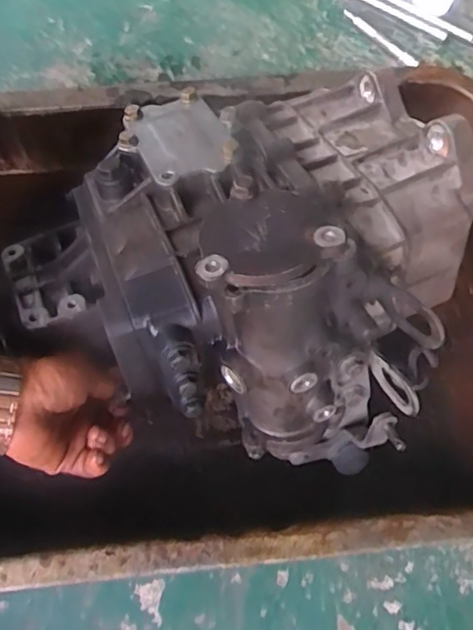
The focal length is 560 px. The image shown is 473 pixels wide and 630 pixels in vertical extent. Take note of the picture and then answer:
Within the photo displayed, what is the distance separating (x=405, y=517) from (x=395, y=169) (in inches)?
10.25

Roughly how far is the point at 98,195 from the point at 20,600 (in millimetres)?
356

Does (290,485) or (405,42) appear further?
(405,42)

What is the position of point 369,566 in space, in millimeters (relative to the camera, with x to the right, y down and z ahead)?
(113, 219, 520)

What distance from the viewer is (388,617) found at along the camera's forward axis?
508mm

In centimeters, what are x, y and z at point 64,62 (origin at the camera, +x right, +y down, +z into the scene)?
(-21.8, -32.0, 67.1)

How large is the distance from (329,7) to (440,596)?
26.98 inches

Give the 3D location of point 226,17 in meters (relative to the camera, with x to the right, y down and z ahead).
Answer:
(-0.014, -0.399, 0.726)

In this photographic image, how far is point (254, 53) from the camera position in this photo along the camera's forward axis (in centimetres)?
71.1

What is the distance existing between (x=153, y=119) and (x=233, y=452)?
314 millimetres

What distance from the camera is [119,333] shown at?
386 millimetres

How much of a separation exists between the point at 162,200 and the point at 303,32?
423 millimetres

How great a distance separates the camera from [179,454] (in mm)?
531

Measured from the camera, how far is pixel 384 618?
50.7 cm

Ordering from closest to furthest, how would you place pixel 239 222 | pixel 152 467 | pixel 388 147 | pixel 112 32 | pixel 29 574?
1. pixel 239 222
2. pixel 29 574
3. pixel 388 147
4. pixel 152 467
5. pixel 112 32

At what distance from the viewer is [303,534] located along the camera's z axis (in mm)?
425

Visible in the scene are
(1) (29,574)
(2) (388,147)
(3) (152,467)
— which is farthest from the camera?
(3) (152,467)

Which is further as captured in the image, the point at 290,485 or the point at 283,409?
the point at 290,485

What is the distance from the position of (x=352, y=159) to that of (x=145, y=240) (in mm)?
176

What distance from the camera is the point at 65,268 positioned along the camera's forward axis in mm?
436

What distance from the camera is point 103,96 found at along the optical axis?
0.53 metres

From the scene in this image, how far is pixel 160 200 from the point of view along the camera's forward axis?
44.1cm
